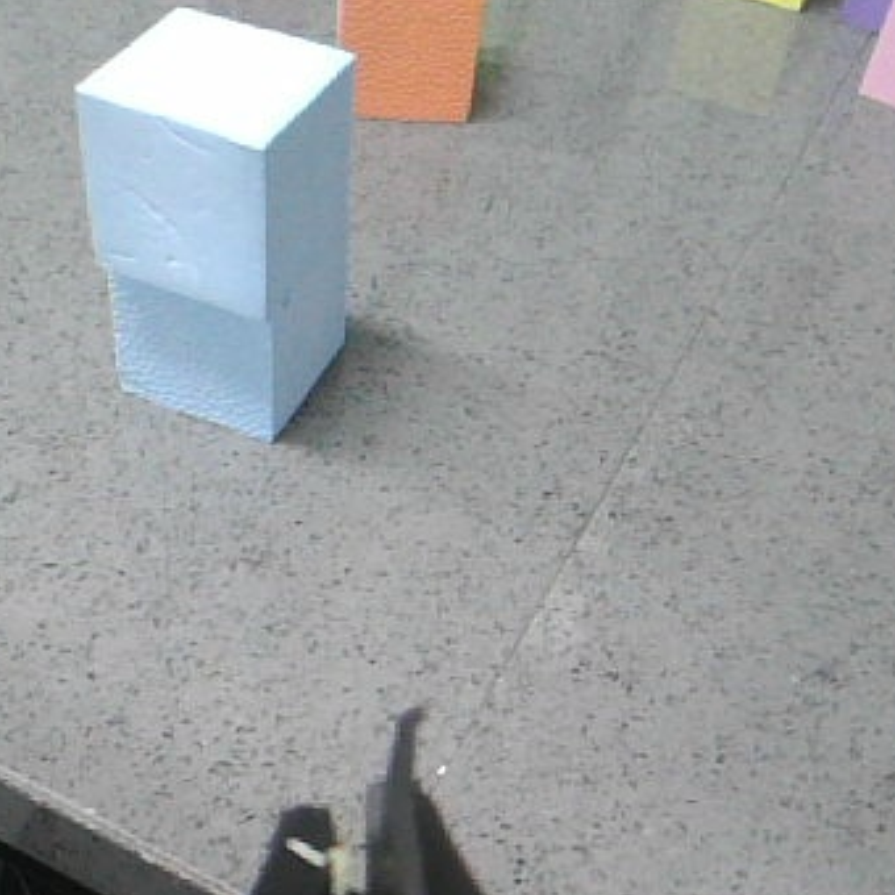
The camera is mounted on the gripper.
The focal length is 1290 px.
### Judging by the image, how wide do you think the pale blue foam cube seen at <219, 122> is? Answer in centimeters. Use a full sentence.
To fit around the pale blue foam cube seen at <219, 122>, the fingers should spread 8.1 cm.

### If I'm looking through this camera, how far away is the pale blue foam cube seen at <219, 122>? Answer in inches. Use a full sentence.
The camera is separated from the pale blue foam cube seen at <219, 122> by 14.0 in.

